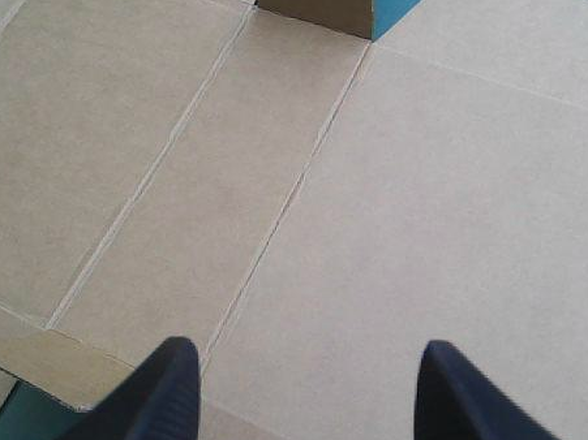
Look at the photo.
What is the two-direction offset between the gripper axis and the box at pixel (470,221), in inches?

4.1 inches to the right and 2.9 inches down

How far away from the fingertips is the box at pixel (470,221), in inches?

12.0 inches

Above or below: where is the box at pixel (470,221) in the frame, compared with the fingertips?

above

